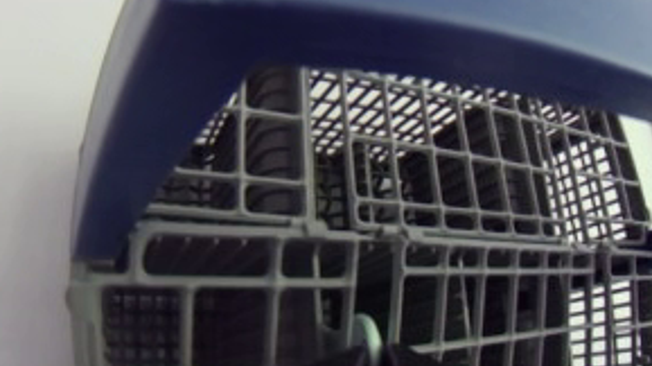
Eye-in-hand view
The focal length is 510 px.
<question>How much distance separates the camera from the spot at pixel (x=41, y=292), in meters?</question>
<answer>0.198 m</answer>
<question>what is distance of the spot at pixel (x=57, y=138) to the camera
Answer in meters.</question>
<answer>0.224 m</answer>
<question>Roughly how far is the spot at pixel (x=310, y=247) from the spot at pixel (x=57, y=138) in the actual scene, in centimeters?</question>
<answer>16.3 cm</answer>
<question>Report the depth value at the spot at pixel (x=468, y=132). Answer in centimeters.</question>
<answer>19.6 cm</answer>
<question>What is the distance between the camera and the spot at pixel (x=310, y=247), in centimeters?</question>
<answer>13.0 cm</answer>
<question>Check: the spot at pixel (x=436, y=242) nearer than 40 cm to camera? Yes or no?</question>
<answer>yes</answer>
